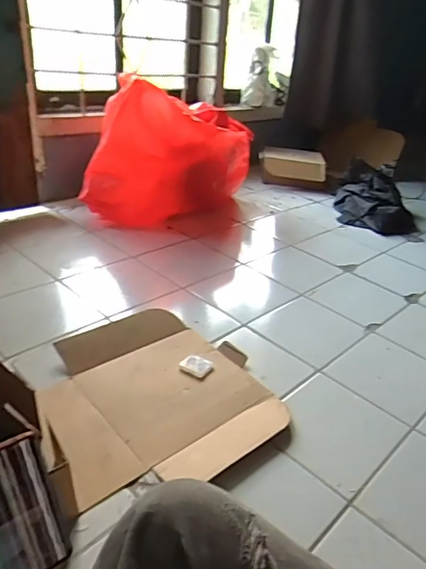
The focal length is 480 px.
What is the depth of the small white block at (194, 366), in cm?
87.0
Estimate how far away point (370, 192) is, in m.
1.656
